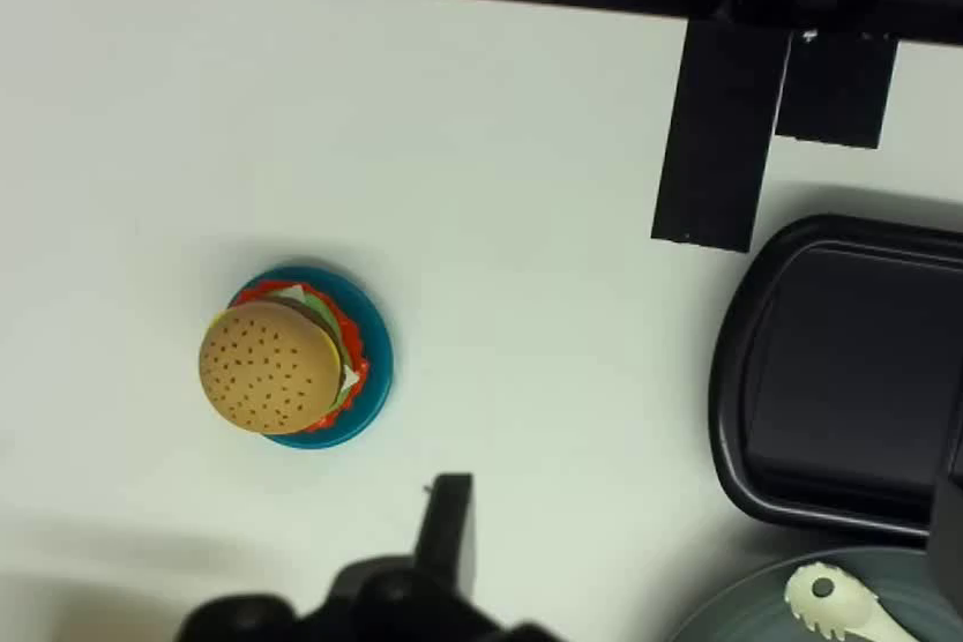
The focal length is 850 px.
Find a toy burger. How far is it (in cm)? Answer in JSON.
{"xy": [293, 350], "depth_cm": 39.7}
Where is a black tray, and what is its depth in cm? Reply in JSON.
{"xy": [934, 353], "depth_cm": 42.9}
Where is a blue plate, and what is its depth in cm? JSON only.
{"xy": [329, 284], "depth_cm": 45.0}
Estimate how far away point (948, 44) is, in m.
0.41
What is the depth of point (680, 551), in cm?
46.5
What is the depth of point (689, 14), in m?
0.42
